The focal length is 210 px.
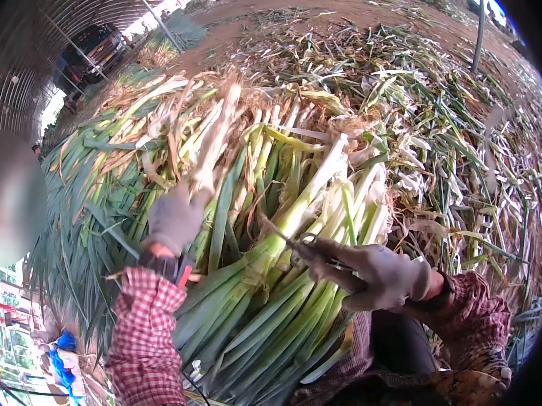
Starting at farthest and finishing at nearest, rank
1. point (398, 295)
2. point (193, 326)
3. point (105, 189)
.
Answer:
point (105, 189) > point (193, 326) > point (398, 295)

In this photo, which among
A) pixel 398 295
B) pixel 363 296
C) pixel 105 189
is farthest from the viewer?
pixel 105 189

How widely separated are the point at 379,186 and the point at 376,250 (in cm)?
23.5

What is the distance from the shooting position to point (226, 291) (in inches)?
13.01

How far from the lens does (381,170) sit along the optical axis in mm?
474

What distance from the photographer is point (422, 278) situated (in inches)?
7.54

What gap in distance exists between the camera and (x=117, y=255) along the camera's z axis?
378 millimetres

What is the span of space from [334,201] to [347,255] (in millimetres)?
192

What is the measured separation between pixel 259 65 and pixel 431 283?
1.72 meters

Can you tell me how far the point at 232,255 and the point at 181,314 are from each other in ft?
0.55

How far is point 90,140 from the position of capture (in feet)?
1.39

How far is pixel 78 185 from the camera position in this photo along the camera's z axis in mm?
407

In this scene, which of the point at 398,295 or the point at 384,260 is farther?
the point at 384,260

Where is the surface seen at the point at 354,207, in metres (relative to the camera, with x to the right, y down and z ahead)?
(0.172, 0.009, 0.404)

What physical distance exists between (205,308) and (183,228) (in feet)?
0.49

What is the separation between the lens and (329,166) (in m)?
0.46

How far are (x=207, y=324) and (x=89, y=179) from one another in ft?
1.69

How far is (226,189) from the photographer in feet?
1.63

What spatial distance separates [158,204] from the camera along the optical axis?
0.959ft

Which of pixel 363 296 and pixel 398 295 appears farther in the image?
pixel 363 296

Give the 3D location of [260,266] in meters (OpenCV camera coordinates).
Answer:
(-0.017, 0.112, 0.355)

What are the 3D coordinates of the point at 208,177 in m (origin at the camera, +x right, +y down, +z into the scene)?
(-0.105, -0.042, 0.337)

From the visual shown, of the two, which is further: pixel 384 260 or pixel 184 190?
pixel 184 190
